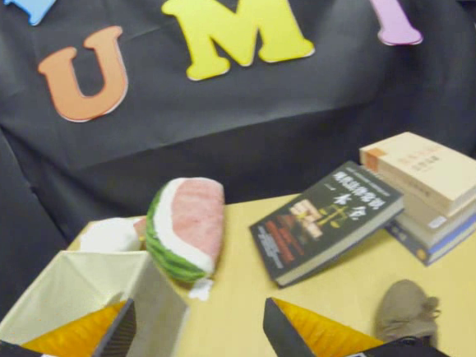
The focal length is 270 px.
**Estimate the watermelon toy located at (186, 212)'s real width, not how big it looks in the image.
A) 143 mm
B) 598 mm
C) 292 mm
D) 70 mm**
A)

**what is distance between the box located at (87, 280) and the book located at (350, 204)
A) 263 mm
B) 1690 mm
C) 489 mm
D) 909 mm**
C)

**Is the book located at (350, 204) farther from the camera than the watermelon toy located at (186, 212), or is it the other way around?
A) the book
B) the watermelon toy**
B)

